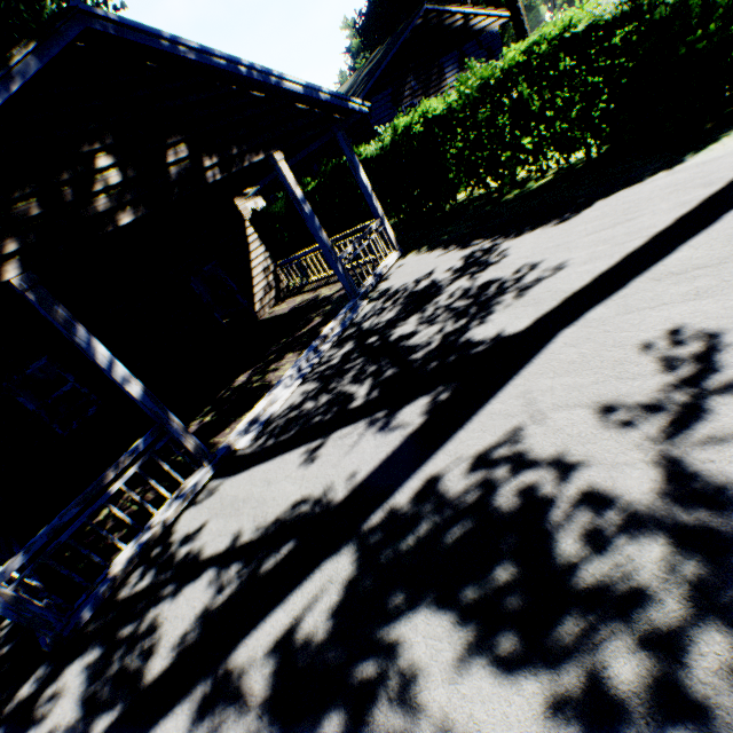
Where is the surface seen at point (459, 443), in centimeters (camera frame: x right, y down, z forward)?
(99, 82, 387)

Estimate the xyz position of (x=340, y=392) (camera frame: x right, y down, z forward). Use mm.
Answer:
(-421, 421, 5988)

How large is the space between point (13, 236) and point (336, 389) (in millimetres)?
4501

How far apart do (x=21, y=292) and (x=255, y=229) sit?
57.1 feet

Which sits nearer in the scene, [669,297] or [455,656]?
[455,656]

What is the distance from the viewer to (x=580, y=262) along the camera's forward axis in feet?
18.1

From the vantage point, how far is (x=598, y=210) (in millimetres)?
6629

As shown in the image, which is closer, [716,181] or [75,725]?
[75,725]

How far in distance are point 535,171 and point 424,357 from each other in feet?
21.5

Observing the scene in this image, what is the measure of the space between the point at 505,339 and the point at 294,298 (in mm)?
8816

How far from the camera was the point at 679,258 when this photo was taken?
4488 mm

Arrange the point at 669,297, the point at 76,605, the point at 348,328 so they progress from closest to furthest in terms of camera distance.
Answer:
the point at 669,297 < the point at 76,605 < the point at 348,328

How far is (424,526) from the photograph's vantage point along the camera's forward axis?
3.30 meters

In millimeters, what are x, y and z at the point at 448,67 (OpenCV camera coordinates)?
(4312, -15769, 19297)

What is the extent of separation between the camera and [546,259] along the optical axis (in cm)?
612

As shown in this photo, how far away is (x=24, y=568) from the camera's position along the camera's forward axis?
5973mm

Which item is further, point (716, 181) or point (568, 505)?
point (716, 181)

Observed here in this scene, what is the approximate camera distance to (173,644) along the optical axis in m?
3.64

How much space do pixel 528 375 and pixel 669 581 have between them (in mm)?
2305

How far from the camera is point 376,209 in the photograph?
32.3 ft

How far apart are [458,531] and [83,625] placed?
4.87 m

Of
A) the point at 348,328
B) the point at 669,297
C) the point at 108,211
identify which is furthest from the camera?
the point at 348,328

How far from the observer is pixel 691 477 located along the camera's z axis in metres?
2.58
